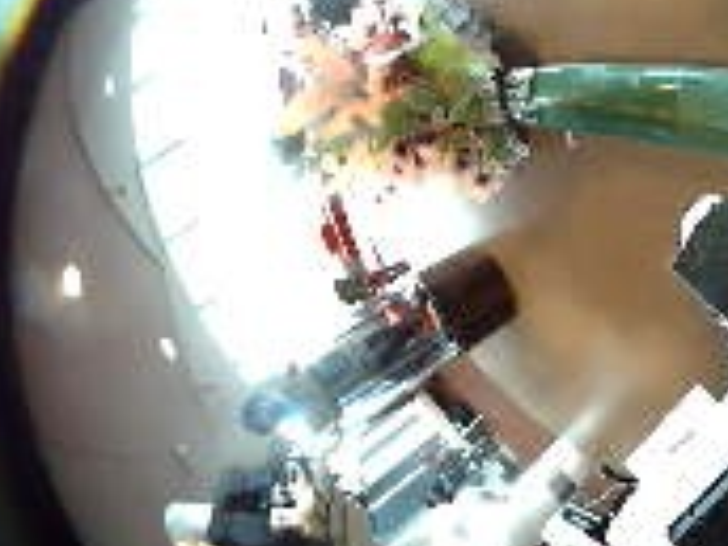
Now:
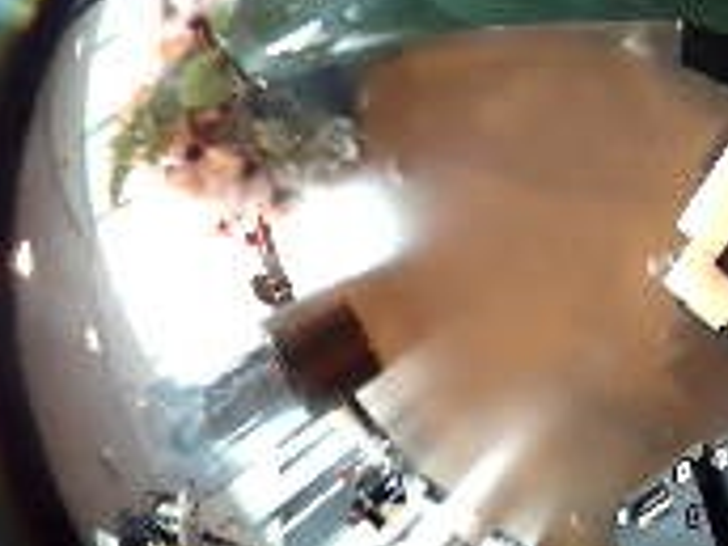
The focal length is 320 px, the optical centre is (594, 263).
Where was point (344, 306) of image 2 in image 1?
[489, 260]
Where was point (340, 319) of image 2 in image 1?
[485, 270]
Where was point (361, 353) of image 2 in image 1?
[502, 298]
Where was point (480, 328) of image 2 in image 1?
[626, 247]
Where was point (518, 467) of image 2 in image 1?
[639, 367]
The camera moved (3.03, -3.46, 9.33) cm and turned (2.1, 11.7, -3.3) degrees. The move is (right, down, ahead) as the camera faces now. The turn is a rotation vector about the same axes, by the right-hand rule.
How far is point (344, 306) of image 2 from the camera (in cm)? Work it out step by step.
In image 1: (489, 260)
Lens distortion: too large to triangulate
Depth ≈ 26.0 cm
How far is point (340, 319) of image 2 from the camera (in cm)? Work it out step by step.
In image 1: (485, 270)
Lens distortion: too large to triangulate
Depth ≈ 25.2 cm
